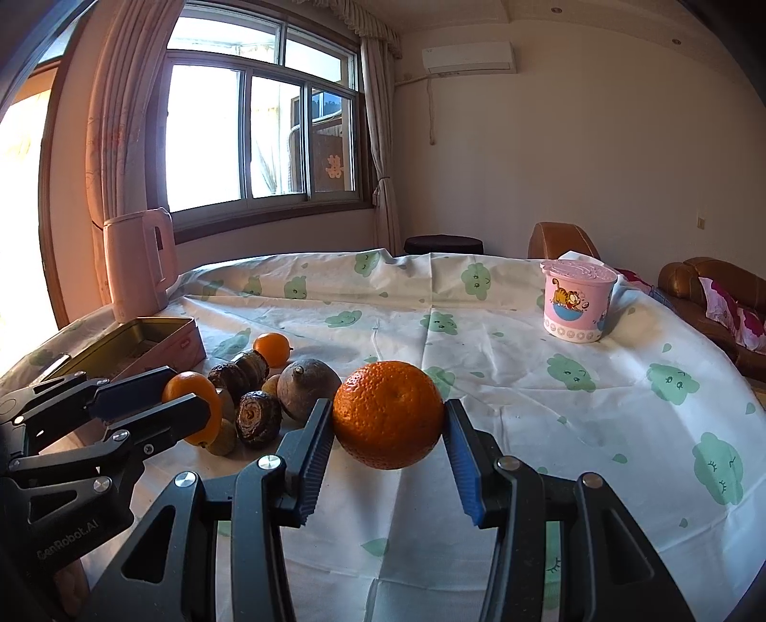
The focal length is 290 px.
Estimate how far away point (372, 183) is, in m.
2.252
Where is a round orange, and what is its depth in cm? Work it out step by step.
Position in the image: (387, 406)
Endpoints: (332, 415), (444, 415)
Size in pixels = 444 - 332 = 112 px
Actual size: about 4.3 cm
Depth = focal length * actual size / size in pixels = 290 * 4.3 / 112 = 11.1 cm
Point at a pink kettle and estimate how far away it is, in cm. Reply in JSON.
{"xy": [139, 245], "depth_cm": 40.1}
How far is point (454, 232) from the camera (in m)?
2.403
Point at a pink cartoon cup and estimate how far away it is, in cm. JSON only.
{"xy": [578, 288], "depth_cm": 27.5}
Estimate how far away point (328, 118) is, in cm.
182.3
